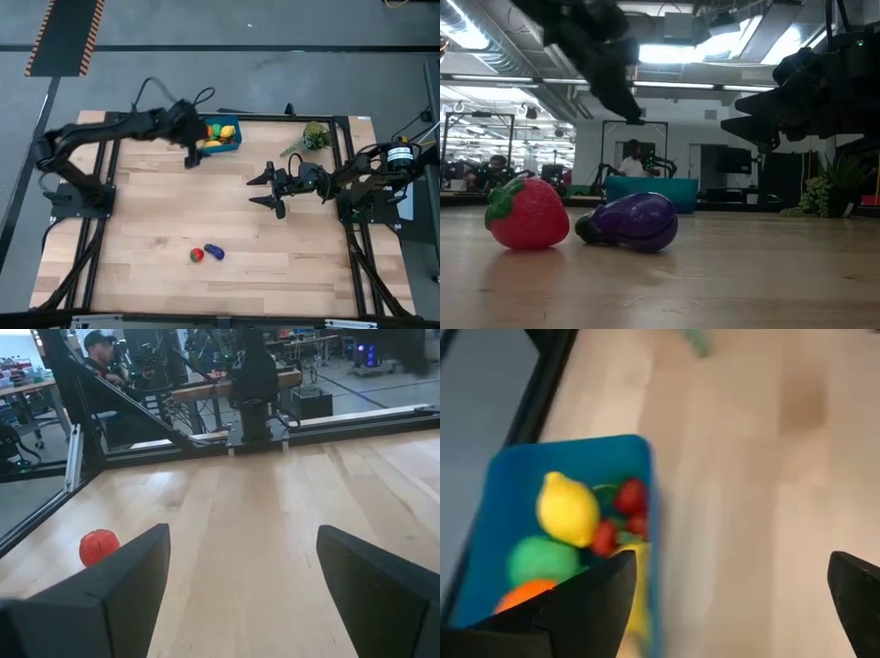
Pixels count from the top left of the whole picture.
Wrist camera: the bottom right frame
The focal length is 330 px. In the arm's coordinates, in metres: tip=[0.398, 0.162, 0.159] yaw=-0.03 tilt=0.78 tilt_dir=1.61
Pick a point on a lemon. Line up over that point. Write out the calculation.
Lemon: at (567, 509)
Where the gripper would land: (734, 619)
Error right in the image ≈ -0.122 m
Error up in the image ≈ 0.074 m
Image right, in the arm's axes = (cos(yaw), sin(yaw)) = (cos(-0.03), sin(-0.03)) = (1.000, -0.030)
Image up, in the arm's axes = (-sin(yaw), cos(yaw)) = (0.030, 1.000)
Move = error right × image right + error up × image up = -0.122 × (1.000, -0.030) + 0.074 × (0.030, 1.000) = (-0.120, 0.078) m
Target = tip + move = (0.398, 0.162) + (-0.120, 0.078) = (0.278, 0.240) m
Distance to move = √((-0.120)² + 0.078²) = 0.143 m
Lined up already (within 0.02 m)? 0.143 ≥ 0.02, so no
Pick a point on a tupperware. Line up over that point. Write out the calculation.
Tupperware: at (539, 469)
Where the gripper would land: (734, 619)
Error right in the image ≈ -0.154 m
Error up in the image ≈ 0.113 m
Image right, in the arm's axes = (cos(yaw), sin(yaw)) = (cos(-0.03), sin(-0.03)) = (1.000, -0.030)
Image up, in the arm's axes = (-sin(yaw), cos(yaw)) = (0.030, 1.000)
Move = error right × image right + error up × image up = -0.154 × (1.000, -0.030) + 0.113 × (0.030, 1.000) = (-0.151, 0.118) m
Target = tip + move = (0.398, 0.162) + (-0.151, 0.118) = (0.247, 0.280) m
Distance to move = √((-0.151)² + 0.118²) = 0.192 m
Lined up already (within 0.02 m)? 0.192 ≥ 0.02, so no
